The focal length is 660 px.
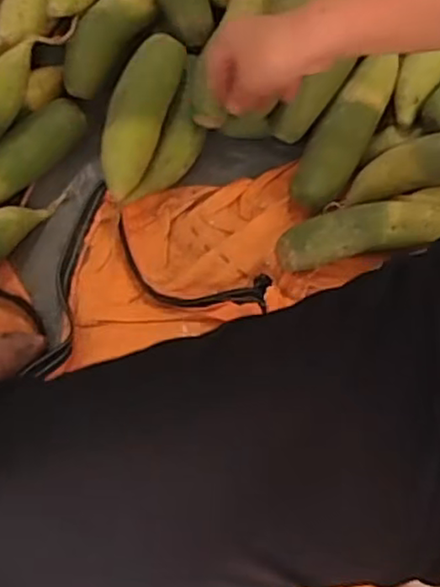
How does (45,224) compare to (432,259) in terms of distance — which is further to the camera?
(45,224)

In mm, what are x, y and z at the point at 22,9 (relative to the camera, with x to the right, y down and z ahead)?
(-224, -323, 742)

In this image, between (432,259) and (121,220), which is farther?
(121,220)

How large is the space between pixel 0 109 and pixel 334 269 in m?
0.41

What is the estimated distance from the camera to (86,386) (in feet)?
1.02

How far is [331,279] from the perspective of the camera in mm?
748

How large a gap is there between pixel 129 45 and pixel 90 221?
21.5 cm

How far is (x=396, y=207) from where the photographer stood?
0.72 metres

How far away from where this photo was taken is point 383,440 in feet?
1.06

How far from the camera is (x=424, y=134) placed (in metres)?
0.74

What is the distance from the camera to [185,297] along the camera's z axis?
2.411ft

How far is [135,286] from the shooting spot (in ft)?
2.43

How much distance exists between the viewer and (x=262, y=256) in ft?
2.45

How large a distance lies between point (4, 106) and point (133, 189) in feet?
0.53

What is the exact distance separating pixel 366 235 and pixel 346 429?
423 mm

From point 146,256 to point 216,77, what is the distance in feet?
0.86

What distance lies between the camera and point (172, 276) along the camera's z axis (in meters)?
0.74

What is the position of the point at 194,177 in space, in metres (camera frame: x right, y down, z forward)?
(-0.030, -0.141, 0.789)

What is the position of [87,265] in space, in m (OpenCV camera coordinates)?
(-0.148, -0.033, 0.743)

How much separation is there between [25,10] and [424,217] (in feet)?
1.66
